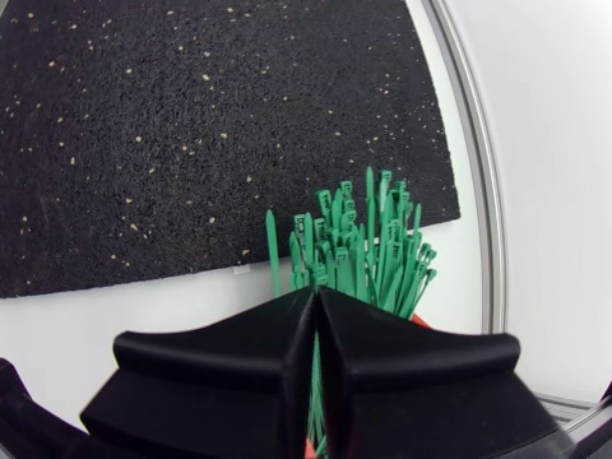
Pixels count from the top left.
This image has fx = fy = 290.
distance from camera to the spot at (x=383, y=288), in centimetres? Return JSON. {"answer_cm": 20.2}
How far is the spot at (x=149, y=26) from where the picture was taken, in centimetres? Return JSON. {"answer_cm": 19.2}
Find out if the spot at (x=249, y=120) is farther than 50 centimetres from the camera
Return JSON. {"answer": false}
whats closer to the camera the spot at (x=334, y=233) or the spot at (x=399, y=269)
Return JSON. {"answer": "spot at (x=334, y=233)"}
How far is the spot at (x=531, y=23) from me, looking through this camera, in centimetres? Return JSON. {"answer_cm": 27.5}
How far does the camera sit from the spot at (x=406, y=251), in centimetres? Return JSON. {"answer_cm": 20.8}
